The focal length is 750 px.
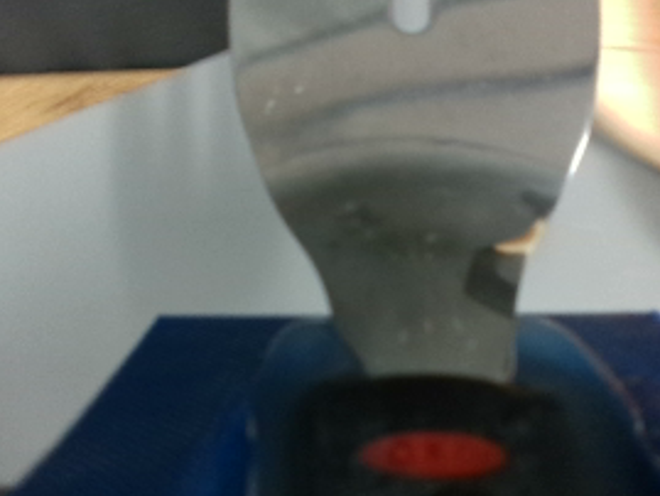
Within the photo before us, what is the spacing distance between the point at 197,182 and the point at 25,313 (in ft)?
0.155

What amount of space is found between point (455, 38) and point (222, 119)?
10.2cm

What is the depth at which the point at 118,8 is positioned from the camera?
410 mm

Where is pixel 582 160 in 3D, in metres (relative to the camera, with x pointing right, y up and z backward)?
(0.062, 0.022, -0.184)

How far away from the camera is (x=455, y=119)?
8.8 centimetres

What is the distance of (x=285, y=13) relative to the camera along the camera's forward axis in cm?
8.9

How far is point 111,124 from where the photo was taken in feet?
0.593

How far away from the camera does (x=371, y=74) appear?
0.088 meters

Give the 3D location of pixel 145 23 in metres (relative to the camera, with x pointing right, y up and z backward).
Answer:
(-0.103, 0.126, -0.423)

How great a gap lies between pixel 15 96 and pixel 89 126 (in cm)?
30.5

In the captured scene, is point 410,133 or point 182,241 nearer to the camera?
point 410,133

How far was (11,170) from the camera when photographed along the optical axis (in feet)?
0.579

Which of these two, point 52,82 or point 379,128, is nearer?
point 379,128

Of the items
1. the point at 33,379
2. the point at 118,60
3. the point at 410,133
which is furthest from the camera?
the point at 118,60

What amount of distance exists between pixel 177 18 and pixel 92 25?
4.7 cm

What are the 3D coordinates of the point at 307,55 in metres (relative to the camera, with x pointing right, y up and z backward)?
(-0.003, 0.023, -0.089)

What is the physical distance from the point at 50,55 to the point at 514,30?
40.6cm

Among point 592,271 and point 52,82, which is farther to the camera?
point 52,82

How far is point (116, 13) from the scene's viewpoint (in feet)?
1.356

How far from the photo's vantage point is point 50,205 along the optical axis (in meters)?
0.175

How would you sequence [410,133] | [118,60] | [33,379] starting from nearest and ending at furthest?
[410,133] < [33,379] < [118,60]

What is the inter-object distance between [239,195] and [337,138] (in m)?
0.088

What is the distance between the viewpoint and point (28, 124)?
44.6 cm
